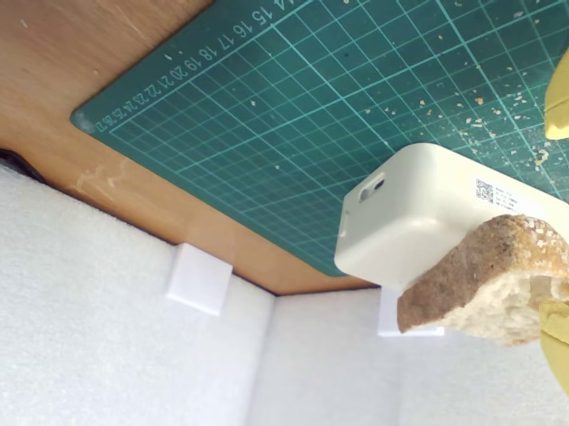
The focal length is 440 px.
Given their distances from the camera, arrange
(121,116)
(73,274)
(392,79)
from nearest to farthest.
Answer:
1. (392,79)
2. (121,116)
3. (73,274)

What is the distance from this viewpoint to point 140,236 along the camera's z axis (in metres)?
0.497

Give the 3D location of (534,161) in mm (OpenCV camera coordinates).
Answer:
(155, -32, 268)

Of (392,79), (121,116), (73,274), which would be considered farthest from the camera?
(73,274)

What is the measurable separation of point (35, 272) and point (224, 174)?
20.6 cm

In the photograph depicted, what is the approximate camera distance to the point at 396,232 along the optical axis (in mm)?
268

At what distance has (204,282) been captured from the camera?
1.739 feet

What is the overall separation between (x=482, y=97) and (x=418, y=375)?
302mm

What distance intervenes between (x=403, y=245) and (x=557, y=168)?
4.18 inches

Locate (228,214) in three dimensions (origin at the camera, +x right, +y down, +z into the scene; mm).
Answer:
(-55, 1, 429)

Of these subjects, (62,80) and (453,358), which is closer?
(62,80)

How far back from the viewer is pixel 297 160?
0.324 metres

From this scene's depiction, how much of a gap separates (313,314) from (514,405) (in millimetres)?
256

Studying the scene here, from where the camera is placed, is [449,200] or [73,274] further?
[73,274]

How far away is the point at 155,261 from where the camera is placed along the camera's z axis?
1.649ft

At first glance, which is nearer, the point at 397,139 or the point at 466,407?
the point at 397,139

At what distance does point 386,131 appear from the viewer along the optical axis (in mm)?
273

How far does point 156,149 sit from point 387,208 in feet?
0.622

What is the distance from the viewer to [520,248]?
0.691ft

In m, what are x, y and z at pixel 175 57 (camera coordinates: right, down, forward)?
(-0.062, -0.089, 0.259)

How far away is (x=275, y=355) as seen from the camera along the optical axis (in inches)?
22.46

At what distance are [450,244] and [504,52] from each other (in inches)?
4.39

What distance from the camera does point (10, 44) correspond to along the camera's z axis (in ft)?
0.933
